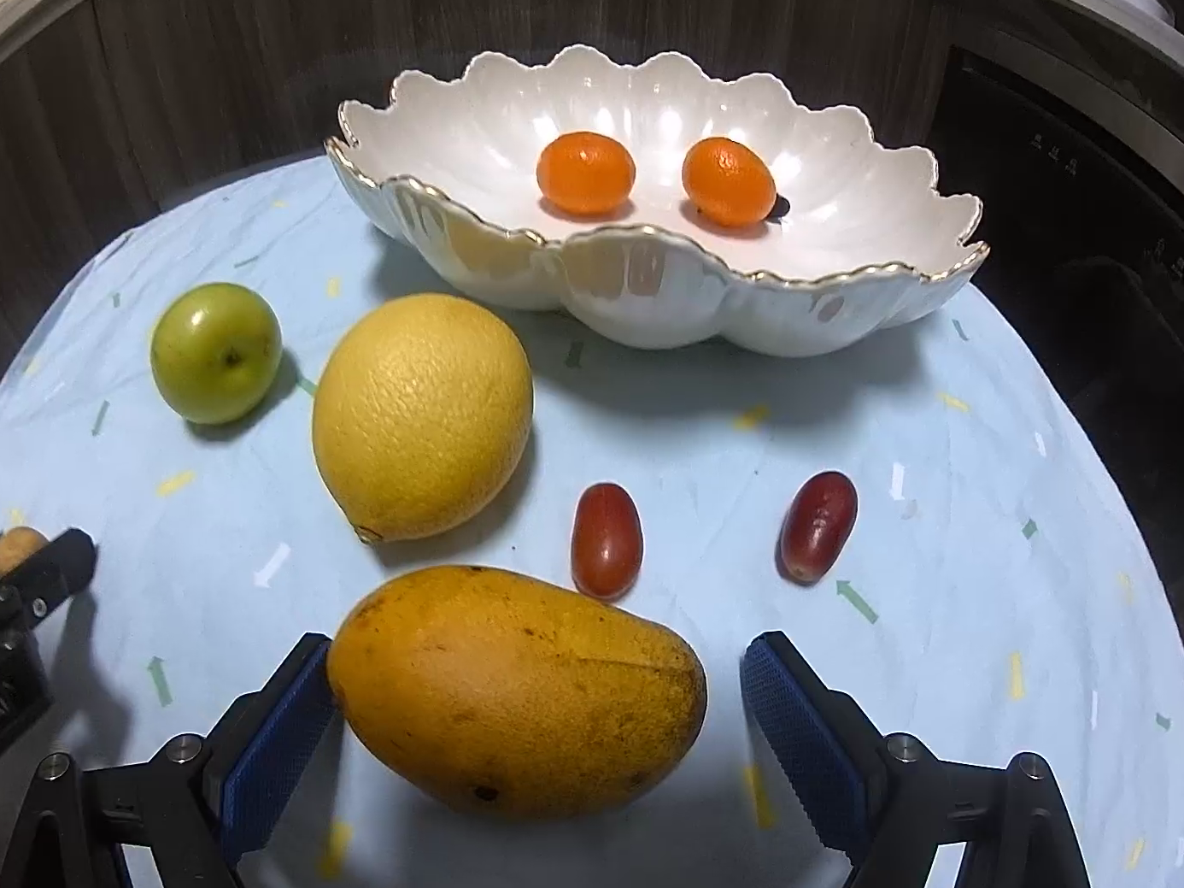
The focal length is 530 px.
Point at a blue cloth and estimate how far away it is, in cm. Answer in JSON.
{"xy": [963, 541], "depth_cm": 13.1}
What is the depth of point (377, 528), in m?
0.116
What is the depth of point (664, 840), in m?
0.094
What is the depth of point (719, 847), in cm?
9.2
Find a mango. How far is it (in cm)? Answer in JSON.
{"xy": [518, 690], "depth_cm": 8.4}
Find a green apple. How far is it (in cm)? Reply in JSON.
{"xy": [215, 353], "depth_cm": 13.7}
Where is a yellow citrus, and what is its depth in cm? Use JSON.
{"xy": [422, 417], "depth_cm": 10.7}
